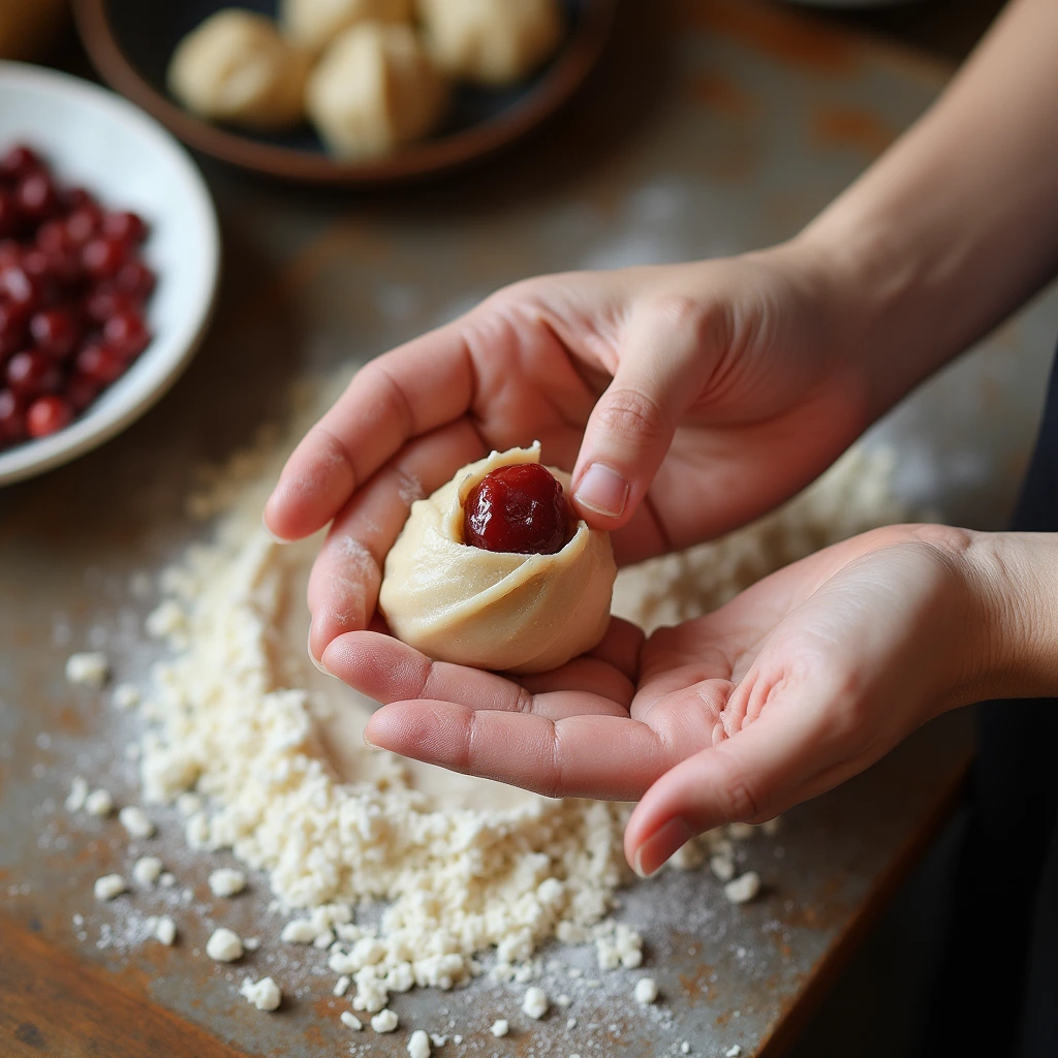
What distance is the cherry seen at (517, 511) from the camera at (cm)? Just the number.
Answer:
40.4
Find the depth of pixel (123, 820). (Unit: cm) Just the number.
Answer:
45.3
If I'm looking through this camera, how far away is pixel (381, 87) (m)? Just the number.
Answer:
0.561
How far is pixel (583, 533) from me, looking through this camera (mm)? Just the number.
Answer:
404
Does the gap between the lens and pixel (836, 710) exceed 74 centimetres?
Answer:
Nope
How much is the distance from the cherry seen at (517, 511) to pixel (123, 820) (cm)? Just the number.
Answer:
14.8
